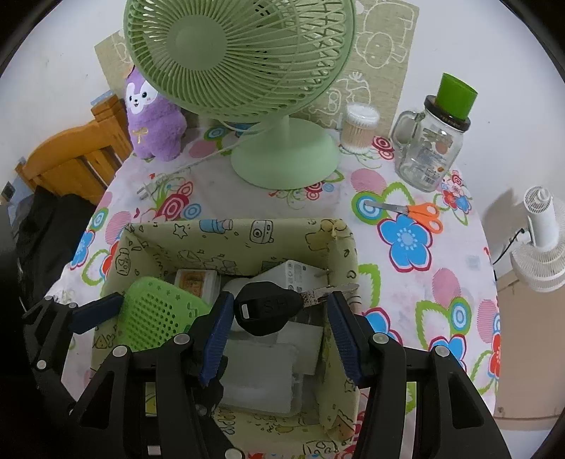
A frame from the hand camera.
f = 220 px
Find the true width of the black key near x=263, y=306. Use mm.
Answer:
32mm
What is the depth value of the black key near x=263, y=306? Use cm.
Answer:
11.8cm
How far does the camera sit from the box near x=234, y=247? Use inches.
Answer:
6.8in
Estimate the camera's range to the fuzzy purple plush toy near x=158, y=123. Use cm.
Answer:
28.9cm
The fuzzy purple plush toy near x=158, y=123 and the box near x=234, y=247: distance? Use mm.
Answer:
294mm
